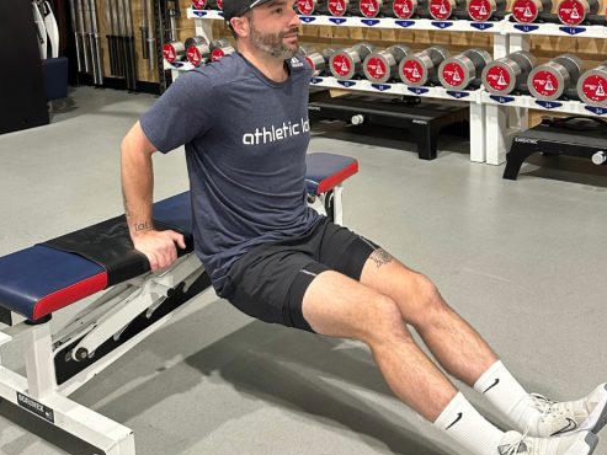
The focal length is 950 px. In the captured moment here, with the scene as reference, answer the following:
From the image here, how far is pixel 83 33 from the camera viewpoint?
7.61 metres

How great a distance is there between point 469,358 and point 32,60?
15.7ft

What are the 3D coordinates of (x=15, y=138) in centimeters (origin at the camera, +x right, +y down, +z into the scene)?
(-185, -57, 605)

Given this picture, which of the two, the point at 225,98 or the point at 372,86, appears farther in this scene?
the point at 372,86

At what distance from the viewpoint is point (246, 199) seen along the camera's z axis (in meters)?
2.49

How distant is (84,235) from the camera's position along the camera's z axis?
2617 millimetres

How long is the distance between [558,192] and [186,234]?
7.77 feet

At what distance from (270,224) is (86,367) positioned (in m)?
0.63

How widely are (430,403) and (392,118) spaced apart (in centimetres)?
334

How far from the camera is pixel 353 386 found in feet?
8.90

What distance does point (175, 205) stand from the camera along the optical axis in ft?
9.46

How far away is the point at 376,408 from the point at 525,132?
252 cm

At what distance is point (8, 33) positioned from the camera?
20.0ft

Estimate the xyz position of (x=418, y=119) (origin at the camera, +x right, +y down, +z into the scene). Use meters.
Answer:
(0.62, -0.58, 5.13)

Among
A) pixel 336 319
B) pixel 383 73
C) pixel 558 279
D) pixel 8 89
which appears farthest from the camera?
pixel 8 89

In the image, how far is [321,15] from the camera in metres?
5.50

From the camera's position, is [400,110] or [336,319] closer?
[336,319]

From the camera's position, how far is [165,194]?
4.67 m

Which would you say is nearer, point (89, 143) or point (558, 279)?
point (558, 279)

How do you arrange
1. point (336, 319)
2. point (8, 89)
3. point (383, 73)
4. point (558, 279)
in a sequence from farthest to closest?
point (8, 89), point (383, 73), point (558, 279), point (336, 319)

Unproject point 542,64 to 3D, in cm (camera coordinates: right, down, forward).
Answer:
(118, -80, 471)

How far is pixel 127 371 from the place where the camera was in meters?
2.86

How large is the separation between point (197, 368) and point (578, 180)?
2520 millimetres
